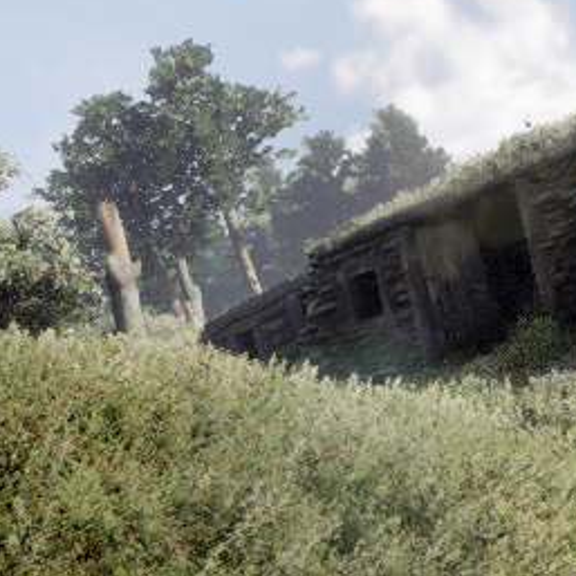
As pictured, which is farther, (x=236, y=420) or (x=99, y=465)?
(x=236, y=420)

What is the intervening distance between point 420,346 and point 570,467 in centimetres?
890

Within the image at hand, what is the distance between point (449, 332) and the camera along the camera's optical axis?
1231 cm

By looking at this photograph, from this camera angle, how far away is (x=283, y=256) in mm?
54842

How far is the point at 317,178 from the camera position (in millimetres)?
52324

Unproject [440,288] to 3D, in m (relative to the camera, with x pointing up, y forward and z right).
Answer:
(0.00, 12.46, 2.75)

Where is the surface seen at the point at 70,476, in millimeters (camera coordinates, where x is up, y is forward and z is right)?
(-554, 2268, -611)

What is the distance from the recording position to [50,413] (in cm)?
242

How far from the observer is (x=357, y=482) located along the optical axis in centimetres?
266

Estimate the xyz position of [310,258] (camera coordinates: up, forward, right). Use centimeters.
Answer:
(58, 1452, 55)

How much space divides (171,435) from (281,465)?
377mm

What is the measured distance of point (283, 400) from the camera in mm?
2959

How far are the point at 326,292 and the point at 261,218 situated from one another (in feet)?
68.1

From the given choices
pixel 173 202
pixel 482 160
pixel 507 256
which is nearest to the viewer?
pixel 482 160

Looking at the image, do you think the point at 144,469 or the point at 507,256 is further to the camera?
the point at 507,256

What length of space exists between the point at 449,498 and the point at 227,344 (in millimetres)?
17453

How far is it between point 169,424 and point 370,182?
49.8 m

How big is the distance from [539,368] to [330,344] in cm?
629

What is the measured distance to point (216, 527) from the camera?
2234mm

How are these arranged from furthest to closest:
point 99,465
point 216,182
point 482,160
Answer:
point 216,182 > point 482,160 > point 99,465

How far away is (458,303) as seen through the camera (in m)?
12.3

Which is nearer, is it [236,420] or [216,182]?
[236,420]

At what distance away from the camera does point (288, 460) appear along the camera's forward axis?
2559mm
